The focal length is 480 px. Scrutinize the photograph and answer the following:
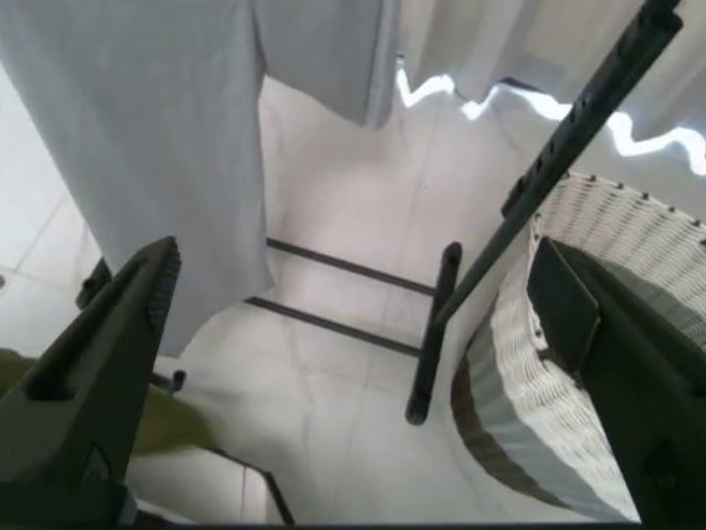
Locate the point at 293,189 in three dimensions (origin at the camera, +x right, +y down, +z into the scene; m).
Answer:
(-0.146, -0.187, 1.159)

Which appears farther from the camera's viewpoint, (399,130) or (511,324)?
(399,130)

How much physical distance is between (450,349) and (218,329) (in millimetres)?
493

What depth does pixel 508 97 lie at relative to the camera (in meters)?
1.321

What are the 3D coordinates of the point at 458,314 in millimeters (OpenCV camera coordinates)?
(225, 105, 1038)

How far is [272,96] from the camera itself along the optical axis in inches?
49.84

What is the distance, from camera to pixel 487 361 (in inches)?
28.33

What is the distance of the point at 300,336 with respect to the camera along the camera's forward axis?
1.008 metres

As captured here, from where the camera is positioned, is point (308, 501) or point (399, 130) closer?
point (308, 501)

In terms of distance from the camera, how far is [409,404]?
3.133ft

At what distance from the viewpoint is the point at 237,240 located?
62.9cm

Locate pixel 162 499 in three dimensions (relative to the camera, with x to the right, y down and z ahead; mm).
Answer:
(-266, 328, 642)

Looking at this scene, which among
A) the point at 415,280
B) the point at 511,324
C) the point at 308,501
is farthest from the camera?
the point at 415,280

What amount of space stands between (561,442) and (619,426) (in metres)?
0.559

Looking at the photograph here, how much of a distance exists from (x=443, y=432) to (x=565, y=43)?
0.952 m

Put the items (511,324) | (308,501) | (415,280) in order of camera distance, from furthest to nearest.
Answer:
1. (415,280)
2. (308,501)
3. (511,324)

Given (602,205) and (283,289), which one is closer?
(602,205)

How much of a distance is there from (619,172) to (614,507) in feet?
3.017

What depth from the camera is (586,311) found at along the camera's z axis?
129mm

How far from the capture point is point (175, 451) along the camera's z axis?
0.671 meters

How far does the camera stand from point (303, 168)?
1.185 m

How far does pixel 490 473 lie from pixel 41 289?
1011 mm

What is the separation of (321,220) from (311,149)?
0.207m
